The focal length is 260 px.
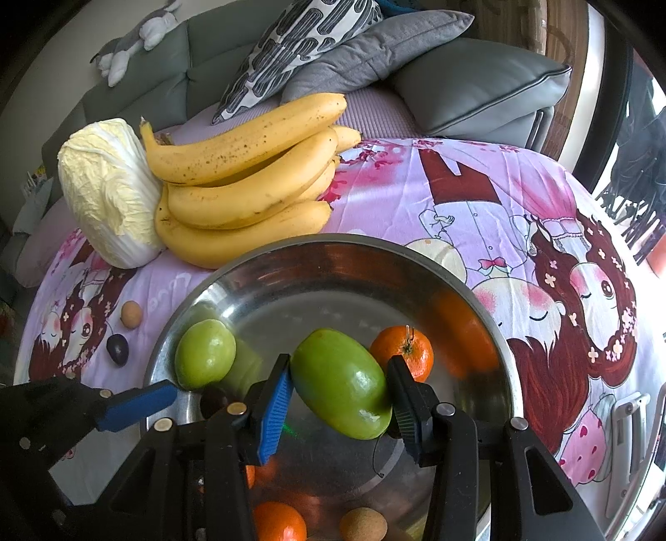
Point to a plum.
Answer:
(118, 350)

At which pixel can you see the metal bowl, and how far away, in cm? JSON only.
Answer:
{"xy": [333, 250], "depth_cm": 17.5}

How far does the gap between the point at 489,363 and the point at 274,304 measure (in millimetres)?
152

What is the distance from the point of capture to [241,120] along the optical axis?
40.2 centimetres

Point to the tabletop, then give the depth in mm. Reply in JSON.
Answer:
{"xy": [437, 200], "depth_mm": 231}

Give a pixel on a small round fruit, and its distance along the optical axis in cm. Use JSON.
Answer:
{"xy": [131, 315], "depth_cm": 18.6}

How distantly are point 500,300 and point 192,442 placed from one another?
0.202m

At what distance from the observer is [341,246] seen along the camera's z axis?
17.2 centimetres

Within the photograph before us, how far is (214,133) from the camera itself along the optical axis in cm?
40.2

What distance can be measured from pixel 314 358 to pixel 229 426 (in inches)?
1.79

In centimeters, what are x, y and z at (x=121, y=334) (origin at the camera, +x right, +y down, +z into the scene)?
(-22.5, 4.3, 19.4)

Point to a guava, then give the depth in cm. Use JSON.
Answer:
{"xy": [204, 354], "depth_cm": 14.1}

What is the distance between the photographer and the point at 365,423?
0.315 feet

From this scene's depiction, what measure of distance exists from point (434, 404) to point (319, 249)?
0.127 meters

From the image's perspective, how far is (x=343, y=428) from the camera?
0.321 ft

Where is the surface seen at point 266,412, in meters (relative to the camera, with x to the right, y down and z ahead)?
(-0.024, 0.041, 0.078)

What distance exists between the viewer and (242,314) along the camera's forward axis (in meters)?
0.183

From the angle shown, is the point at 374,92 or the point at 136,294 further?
the point at 374,92

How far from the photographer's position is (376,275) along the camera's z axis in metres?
0.175

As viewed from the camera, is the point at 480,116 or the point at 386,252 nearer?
the point at 386,252

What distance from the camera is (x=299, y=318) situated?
0.182 metres

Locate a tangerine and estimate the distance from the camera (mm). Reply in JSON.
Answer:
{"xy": [410, 348], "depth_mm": 133}

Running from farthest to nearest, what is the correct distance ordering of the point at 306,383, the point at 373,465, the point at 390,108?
the point at 390,108, the point at 373,465, the point at 306,383
